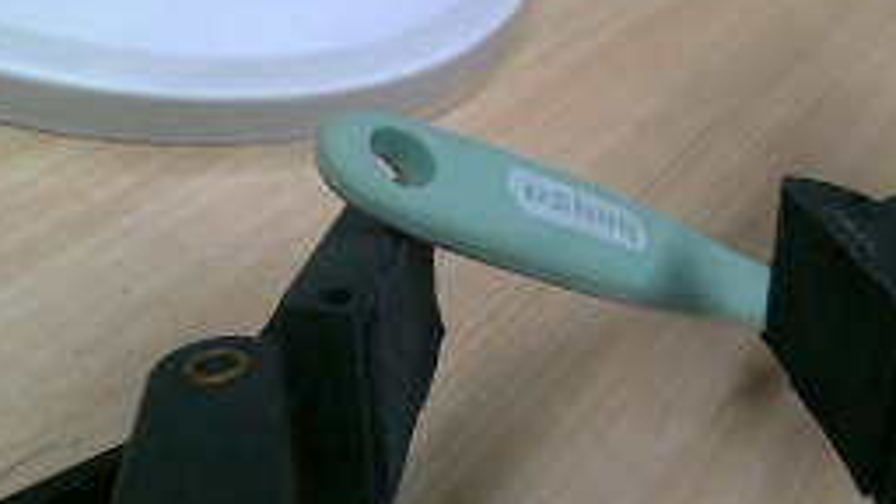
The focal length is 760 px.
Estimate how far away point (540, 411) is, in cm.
14.5
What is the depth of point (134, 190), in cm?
13.3
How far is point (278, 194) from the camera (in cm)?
14.6
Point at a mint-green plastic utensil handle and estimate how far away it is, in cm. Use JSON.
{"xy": [481, 201], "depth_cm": 9.1}
